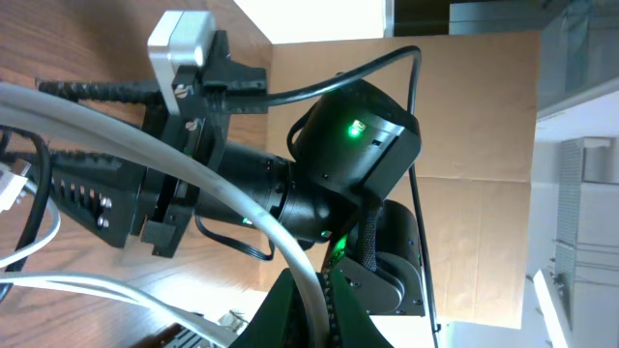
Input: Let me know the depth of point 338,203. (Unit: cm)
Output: It's 23.0 centimetres away.
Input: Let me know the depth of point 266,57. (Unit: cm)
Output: It's 98.0 centimetres away.
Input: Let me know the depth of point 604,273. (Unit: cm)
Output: It's 275.0 centimetres away.
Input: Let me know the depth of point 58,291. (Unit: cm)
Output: It's 39.2 centimetres away.
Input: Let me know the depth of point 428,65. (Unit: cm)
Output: It's 89.5 centimetres away.
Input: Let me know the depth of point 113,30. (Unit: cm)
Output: It's 44.4 centimetres away.
